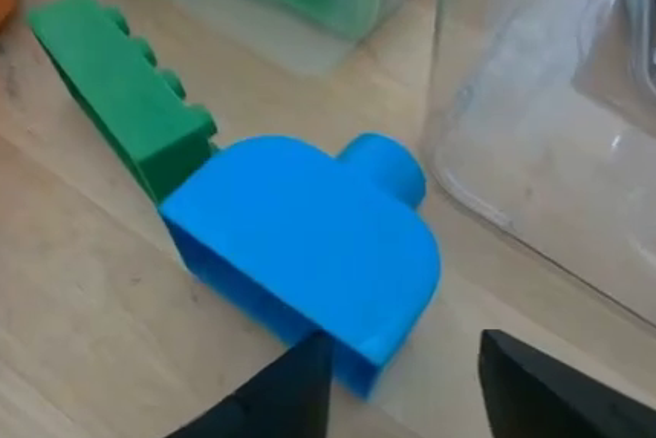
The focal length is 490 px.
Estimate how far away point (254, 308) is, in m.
0.14
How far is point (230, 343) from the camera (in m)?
0.13
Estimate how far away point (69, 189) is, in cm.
15.0
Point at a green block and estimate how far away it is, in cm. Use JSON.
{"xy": [126, 94], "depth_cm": 13.0}
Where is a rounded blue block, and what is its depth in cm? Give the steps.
Position in the image: (309, 262)
Opposite edges: (219, 150), (425, 306)
Apparent size = sqrt((425 - 219)^2 + (306 - 150)^2) = 258 px
True size ≈ 6.3 cm
Distance from the camera = focal length * true size / apparent size = 490 * 6.3 / 258 = 12.0 cm
